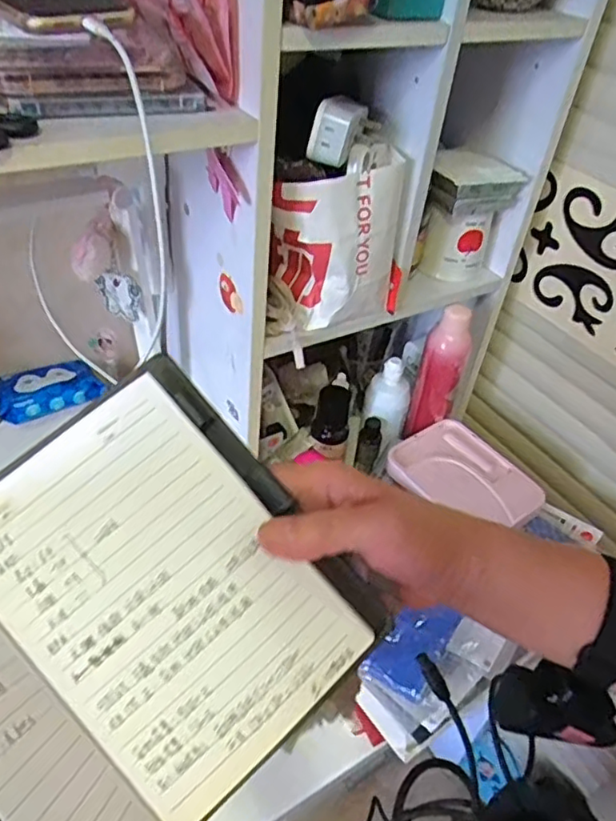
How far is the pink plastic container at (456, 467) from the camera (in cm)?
77.9
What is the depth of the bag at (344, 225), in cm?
63.6
